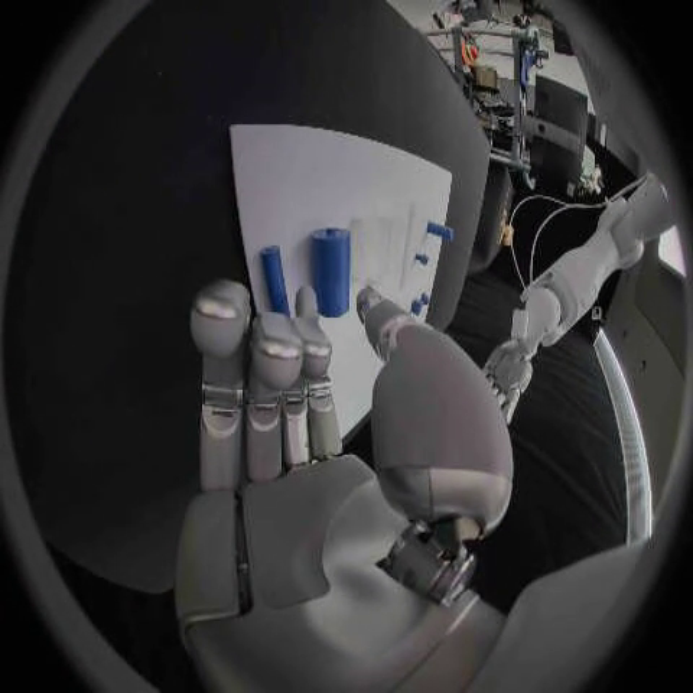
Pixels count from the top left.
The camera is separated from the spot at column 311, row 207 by 144 millimetres.
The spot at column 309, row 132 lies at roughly 114 millimetres from the camera.
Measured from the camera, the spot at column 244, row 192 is 105 millimetres away.
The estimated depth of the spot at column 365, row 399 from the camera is 370 millimetres.
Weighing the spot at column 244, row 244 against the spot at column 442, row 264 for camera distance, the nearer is the spot at column 244, row 244.
